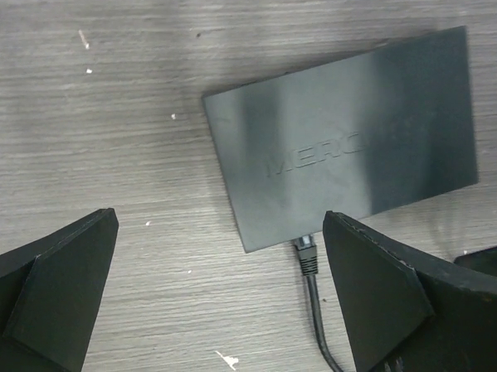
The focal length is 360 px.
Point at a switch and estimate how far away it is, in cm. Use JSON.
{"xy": [347, 140], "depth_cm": 21.2}
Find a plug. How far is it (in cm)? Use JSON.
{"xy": [305, 254], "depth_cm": 23.8}
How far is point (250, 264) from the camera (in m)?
0.25
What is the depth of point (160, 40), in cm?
21.2
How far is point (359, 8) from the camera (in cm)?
21.9
